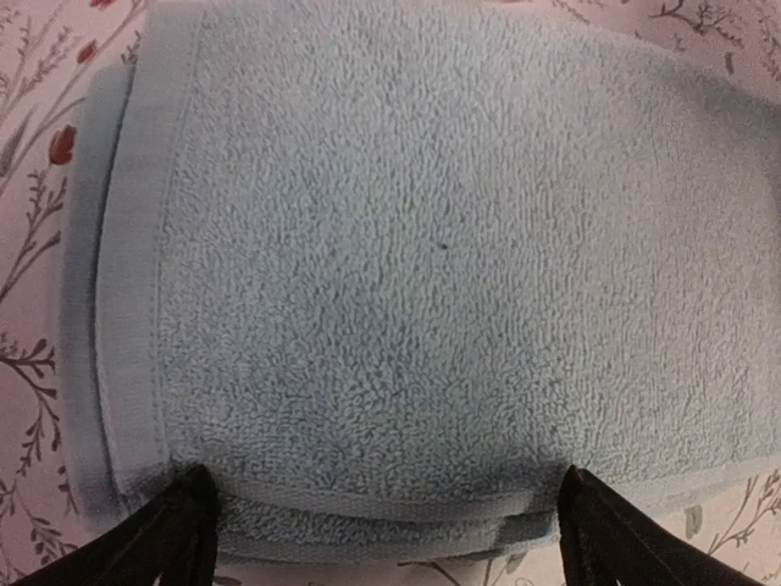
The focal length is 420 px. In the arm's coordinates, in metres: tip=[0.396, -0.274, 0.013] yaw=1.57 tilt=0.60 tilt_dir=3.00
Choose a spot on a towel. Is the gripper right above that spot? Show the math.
Towel: pixel (427, 255)
Where the gripper would land: (385, 488)
Error right in the image ≈ 0.011 m
Error up in the image ≈ 0.062 m
Image right, in the arm's axes = (cos(yaw), sin(yaw)) = (cos(1.57), sin(1.57)) = (0.001, 1.000)
Image up, in the arm's axes = (-sin(yaw), cos(yaw)) = (-1.000, 0.001)
Move = error right × image right + error up × image up = 0.011 × (0.001, 1.000) + 0.062 × (-1.000, 0.001) = (-0.062, 0.011) m
New position = tip + move = (0.396, -0.274) + (-0.062, 0.011) = (0.334, -0.263) m
Distance to move = √((-0.062)² + 0.011²) = 0.063 m
Lined up (within 0.02 m)? 0.063 ≥ 0.02, so no
